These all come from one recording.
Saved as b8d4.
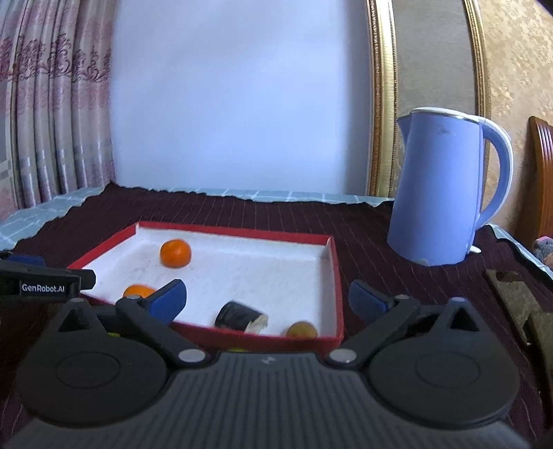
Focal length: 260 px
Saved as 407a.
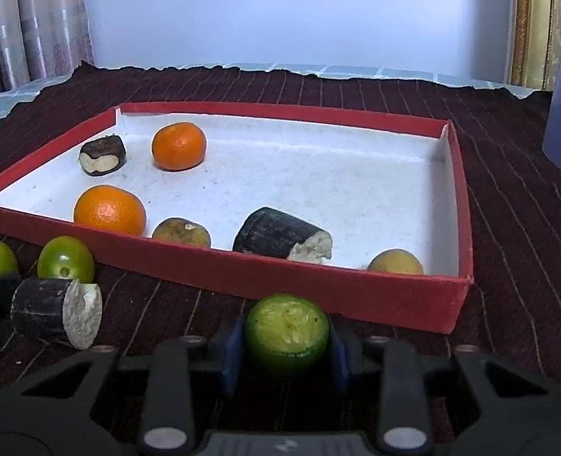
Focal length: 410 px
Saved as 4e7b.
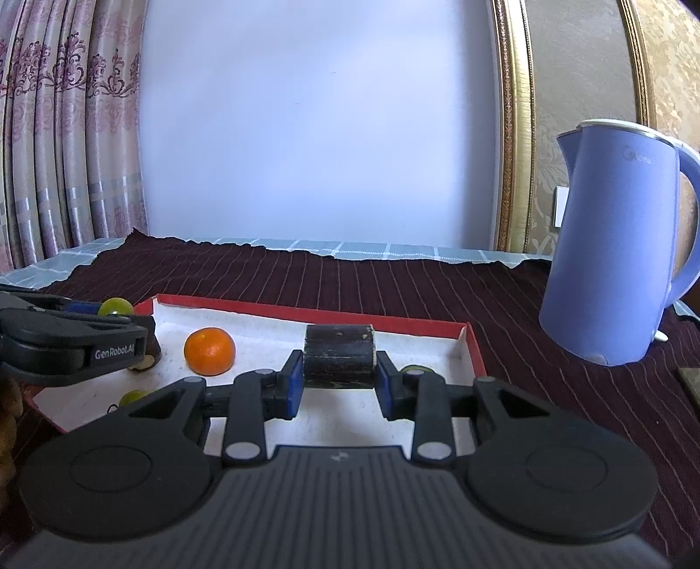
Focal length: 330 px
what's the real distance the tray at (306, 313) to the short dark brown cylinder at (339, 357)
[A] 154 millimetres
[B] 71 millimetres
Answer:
[A]
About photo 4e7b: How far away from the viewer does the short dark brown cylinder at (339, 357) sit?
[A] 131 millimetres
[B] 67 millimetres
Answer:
[A]
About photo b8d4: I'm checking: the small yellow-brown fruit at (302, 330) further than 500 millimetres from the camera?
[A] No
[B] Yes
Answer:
[A]
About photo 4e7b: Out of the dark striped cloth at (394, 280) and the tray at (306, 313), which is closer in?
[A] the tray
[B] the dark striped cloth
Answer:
[A]
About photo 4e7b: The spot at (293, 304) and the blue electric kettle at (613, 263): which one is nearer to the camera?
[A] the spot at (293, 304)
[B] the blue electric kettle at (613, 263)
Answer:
[B]
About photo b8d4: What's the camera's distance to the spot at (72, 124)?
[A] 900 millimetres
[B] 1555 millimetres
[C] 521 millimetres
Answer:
[A]
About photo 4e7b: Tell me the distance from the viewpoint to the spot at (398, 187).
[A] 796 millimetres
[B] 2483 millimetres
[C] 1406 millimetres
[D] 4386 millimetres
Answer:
[A]
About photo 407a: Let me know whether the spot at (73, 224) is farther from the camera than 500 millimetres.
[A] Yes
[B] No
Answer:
[B]
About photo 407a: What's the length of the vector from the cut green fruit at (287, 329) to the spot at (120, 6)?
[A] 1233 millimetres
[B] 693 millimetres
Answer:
[A]
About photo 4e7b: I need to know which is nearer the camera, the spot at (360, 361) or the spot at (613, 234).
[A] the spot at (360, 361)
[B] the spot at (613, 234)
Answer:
[A]
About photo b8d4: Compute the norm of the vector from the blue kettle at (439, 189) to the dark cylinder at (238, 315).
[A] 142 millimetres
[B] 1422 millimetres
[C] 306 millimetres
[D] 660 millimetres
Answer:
[C]
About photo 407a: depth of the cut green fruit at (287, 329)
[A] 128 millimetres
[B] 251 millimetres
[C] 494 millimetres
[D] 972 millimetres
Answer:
[A]
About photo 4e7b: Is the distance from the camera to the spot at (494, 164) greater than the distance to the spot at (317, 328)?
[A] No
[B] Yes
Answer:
[B]
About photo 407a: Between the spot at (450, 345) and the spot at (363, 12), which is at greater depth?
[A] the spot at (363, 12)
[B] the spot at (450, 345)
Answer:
[A]
